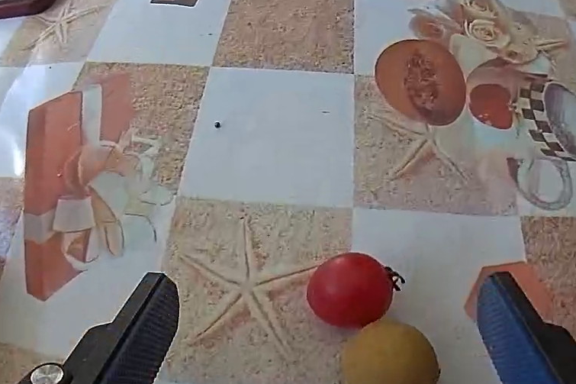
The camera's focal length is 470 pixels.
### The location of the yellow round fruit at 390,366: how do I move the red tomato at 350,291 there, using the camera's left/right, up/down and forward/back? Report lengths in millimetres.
Right: 10mm / down: 17mm / back: 15mm

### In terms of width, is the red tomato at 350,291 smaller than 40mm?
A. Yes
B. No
A

